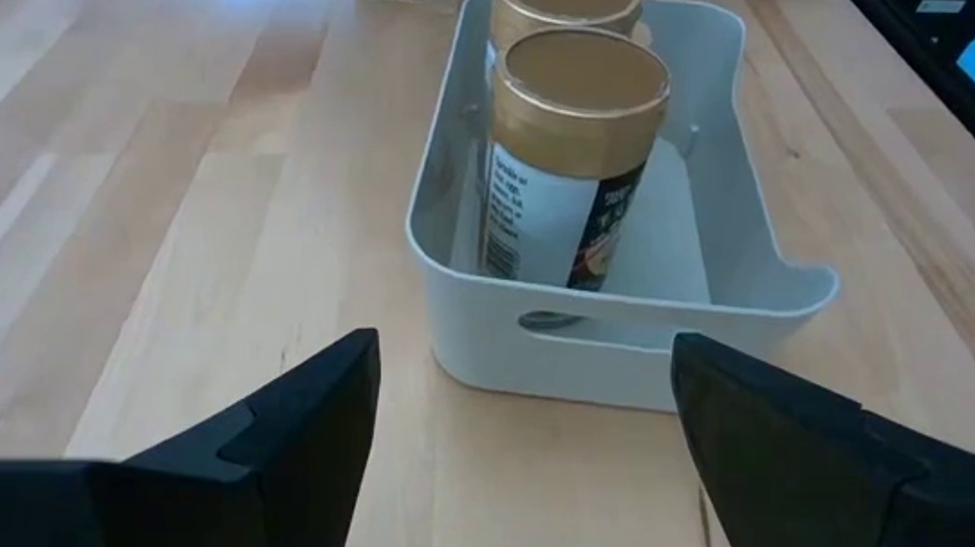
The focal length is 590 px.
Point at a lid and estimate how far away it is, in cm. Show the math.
Position in the image: (580, 80)
Endpoints: (494, 99), (666, 107)
Span in pixels = √((666 − 494)² + (107 − 99)²) = 172 px
Real span ≈ 5.5 cm
Distance from the camera = focal length × real span / span in pixels = 590 × 5.5 / 172 = 18.9 cm
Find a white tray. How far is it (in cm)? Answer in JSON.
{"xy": [703, 278], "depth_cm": 27.9}
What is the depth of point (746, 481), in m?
0.082
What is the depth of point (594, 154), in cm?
18.7
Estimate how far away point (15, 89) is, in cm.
37.4
